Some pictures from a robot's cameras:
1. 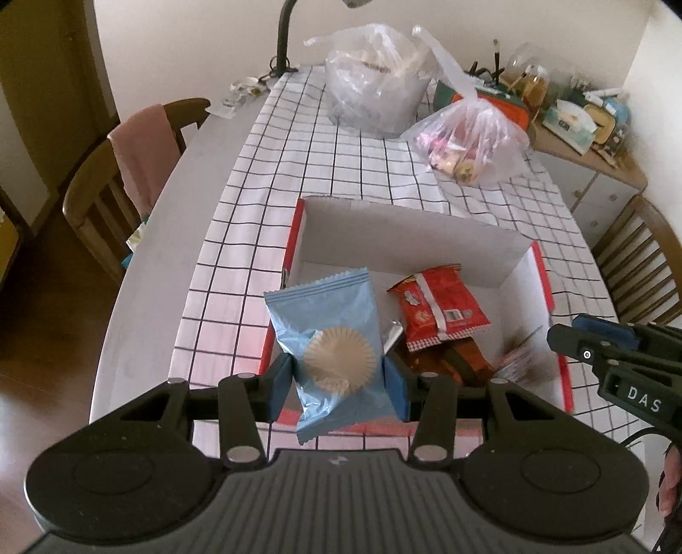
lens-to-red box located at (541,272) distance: 29.7 centimetres
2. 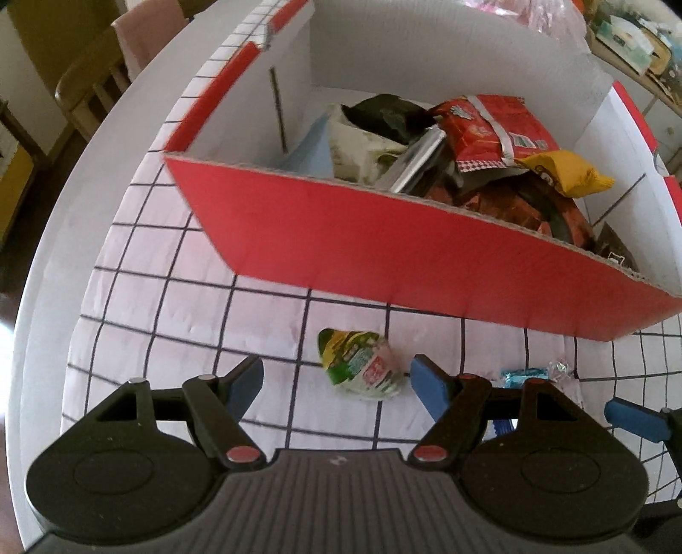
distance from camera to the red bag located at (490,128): 18.3 centimetres
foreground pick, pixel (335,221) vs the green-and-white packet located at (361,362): pixel (335,221)
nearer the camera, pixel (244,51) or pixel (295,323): pixel (244,51)
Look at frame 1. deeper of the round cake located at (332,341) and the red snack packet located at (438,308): the red snack packet
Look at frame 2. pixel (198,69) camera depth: 28.2 centimetres
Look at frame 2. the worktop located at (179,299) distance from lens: 18.1 centimetres
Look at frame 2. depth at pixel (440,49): 19.7 centimetres
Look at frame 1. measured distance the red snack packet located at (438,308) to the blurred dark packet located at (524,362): 12.0 centimetres
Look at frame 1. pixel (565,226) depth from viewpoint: 50.4 centimetres
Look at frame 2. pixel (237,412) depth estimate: 10.5 centimetres
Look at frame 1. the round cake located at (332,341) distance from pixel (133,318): 31.4 centimetres
